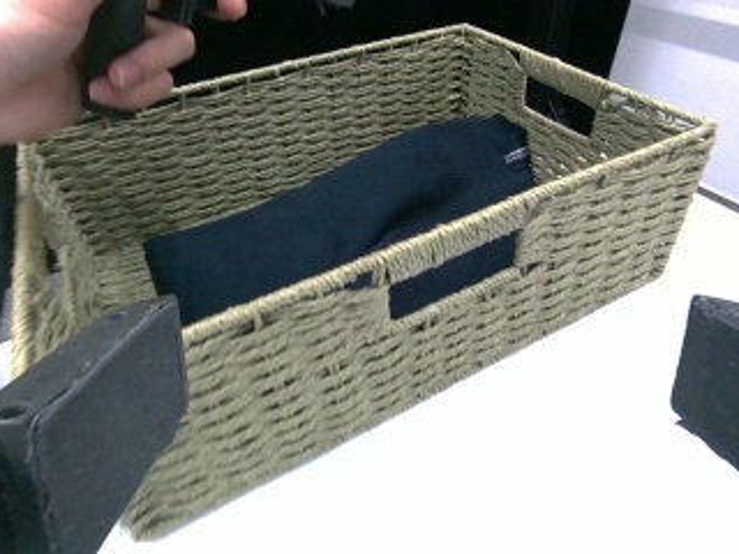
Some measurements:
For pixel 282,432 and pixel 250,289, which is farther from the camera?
pixel 250,289

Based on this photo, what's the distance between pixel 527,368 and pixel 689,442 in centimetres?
9.3

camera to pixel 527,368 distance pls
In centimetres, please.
31.2

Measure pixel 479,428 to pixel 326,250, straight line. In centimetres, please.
16.7

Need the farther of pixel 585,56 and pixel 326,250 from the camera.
pixel 585,56

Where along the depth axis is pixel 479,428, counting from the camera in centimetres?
28.3

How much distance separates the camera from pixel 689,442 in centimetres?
26.5

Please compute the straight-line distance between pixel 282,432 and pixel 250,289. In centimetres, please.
13.0

